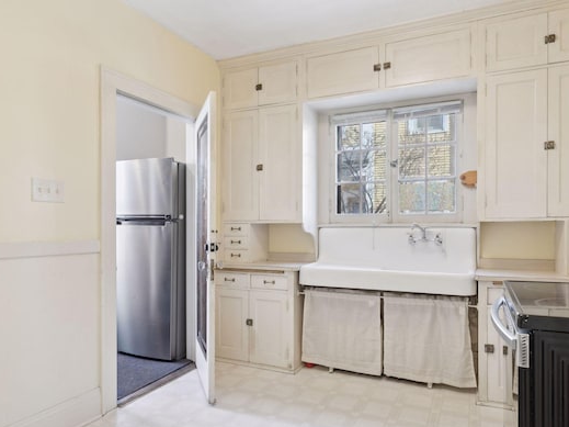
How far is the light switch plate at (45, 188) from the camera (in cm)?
197.2
